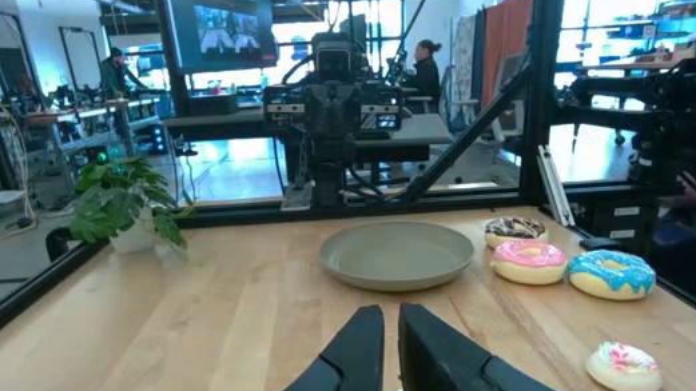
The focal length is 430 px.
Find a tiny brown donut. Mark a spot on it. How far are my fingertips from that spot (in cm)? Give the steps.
Where the fingertips would meet: pixel (385, 314), depth: about 11.0 cm
Tiny brown donut: pixel (506, 228), depth: about 61.8 cm
Ahead = object depth - fingertip depth = 61.8 - 11.0 = 50.8 cm
Right of the fingertips: about 22.1 cm
Down from the fingertips: about -3.4 cm
Distance = sqrt(ahead^2 + right^2 + down^2) = sqrt(50.8^2 + 22.1^2 + (-3.4)^2) = 55.5 cm
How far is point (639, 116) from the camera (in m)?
0.801
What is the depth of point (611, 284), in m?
0.473
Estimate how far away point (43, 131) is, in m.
4.008
